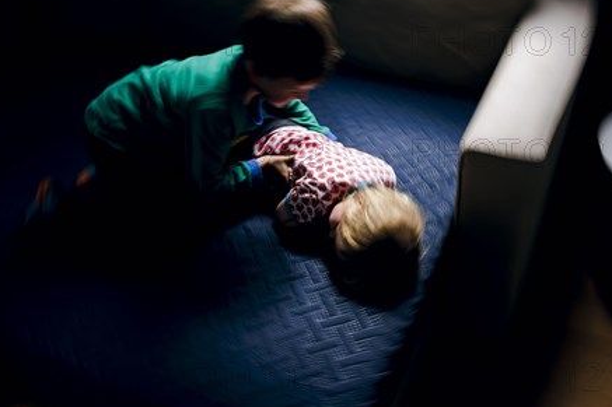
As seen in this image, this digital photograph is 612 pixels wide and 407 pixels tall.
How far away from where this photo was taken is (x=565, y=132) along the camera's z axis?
1630 millimetres

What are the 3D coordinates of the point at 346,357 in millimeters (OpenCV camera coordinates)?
(71, 274, 1160)

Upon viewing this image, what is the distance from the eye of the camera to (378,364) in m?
1.15

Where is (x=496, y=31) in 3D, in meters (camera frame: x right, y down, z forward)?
(0.45, -0.41, 1.57)

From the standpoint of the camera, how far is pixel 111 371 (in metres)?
1.18

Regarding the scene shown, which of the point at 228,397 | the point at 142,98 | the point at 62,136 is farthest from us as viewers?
the point at 62,136

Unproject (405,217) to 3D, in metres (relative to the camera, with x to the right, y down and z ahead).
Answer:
(0.18, 0.03, 1.19)

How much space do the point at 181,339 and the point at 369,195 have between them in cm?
45

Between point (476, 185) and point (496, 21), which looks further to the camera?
point (496, 21)

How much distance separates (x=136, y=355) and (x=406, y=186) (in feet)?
2.21

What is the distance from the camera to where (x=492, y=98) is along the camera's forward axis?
1.32 m

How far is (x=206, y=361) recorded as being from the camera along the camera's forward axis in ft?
3.85

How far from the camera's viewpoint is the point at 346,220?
124 centimetres

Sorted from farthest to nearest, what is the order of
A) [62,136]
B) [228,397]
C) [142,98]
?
[62,136] > [142,98] > [228,397]

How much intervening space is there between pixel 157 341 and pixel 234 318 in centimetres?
15

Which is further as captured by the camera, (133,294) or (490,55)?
(490,55)

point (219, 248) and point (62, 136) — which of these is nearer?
point (219, 248)

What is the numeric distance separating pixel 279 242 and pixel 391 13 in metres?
0.68

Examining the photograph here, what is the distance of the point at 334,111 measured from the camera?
1.67 metres

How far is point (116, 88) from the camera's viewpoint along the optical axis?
1.38 metres

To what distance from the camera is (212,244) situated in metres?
1.39

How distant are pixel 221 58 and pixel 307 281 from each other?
480 millimetres

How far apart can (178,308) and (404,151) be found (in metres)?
0.64
